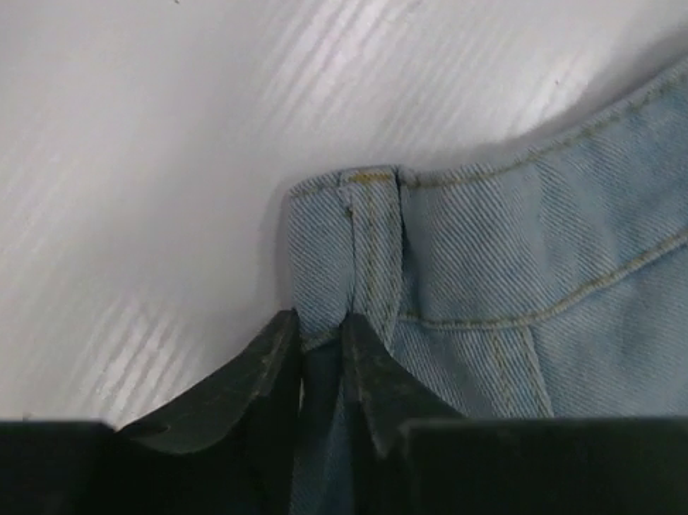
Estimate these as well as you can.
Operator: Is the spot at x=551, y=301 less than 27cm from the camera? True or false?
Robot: True.
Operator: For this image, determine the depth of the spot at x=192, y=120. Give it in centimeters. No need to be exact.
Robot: 14
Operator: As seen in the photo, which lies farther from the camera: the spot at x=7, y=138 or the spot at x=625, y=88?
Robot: spot at x=625, y=88
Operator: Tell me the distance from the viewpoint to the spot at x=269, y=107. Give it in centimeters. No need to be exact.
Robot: 14
